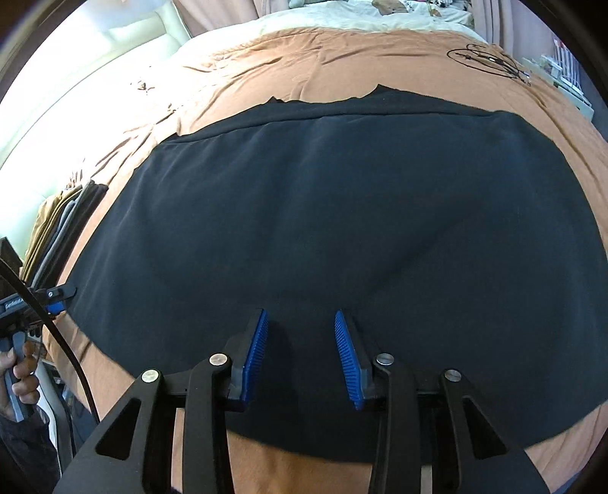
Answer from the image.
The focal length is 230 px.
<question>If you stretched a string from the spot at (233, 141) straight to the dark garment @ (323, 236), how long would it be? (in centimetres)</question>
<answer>Approximately 18.2 centimetres</answer>
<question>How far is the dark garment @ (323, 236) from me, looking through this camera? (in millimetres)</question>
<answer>Approximately 166 millimetres</answer>
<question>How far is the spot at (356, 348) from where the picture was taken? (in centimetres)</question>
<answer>Approximately 8.5 centimetres</answer>
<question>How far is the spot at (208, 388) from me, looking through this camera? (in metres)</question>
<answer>Approximately 0.062 metres</answer>
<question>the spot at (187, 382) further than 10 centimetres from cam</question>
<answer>Nope</answer>
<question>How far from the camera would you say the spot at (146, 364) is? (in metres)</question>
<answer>Approximately 0.141 metres</answer>
